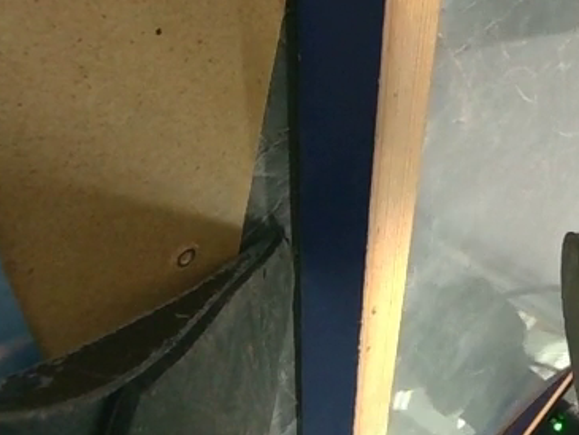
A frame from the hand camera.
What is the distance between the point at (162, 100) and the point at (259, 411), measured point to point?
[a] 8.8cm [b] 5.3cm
b

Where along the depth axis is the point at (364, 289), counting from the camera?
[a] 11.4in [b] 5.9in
b

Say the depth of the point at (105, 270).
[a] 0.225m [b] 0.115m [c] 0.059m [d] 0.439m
b

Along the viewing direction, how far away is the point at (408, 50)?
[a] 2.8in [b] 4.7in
b

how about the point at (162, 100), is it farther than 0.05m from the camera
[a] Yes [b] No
a

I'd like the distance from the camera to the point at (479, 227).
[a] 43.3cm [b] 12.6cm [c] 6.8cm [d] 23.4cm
d

